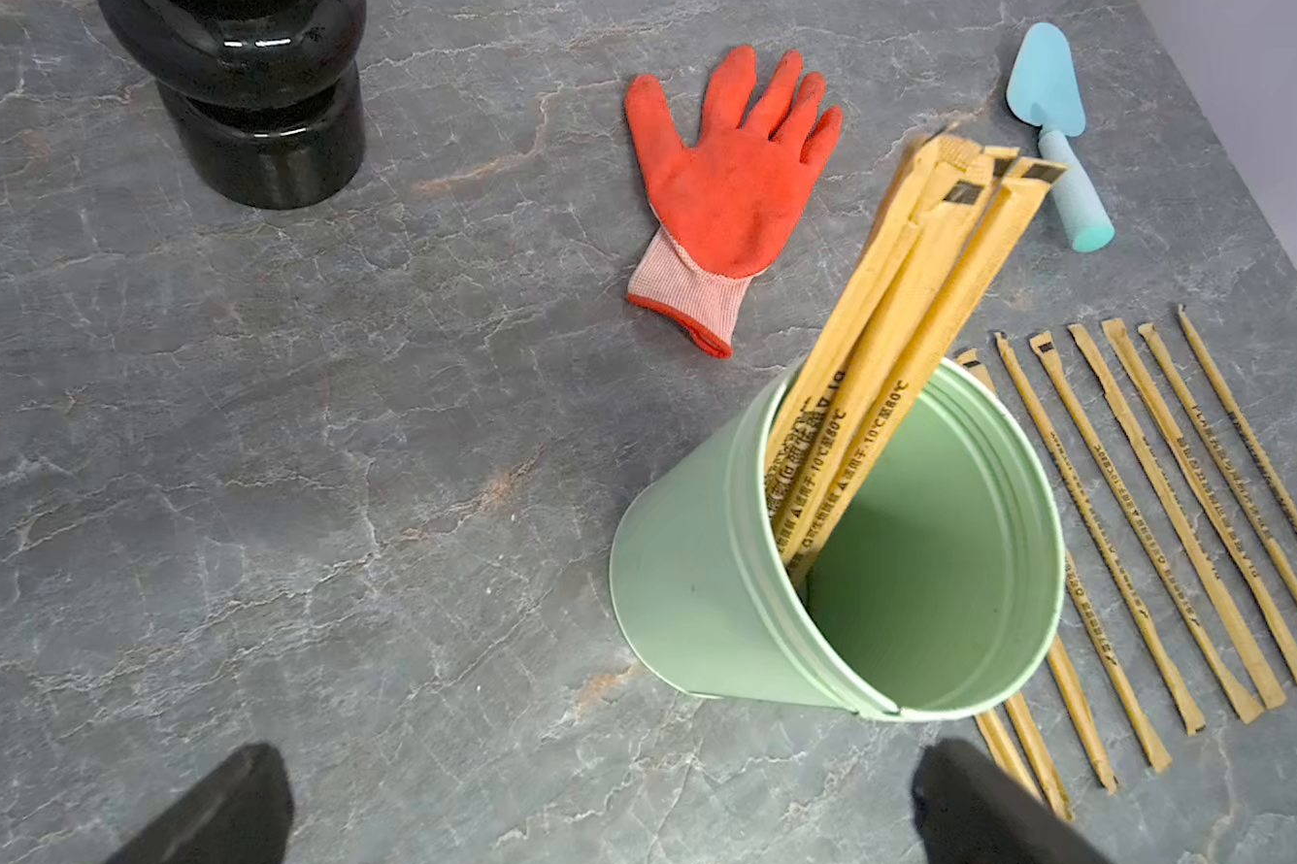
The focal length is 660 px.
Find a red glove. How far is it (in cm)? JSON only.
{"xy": [727, 189], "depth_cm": 40.6}
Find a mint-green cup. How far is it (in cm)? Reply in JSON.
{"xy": [960, 521], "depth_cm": 23.8}
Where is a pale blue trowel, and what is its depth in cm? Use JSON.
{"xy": [1044, 88], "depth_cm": 51.8}
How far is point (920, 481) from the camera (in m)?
0.251
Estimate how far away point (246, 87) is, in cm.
26.8
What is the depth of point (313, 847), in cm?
25.9
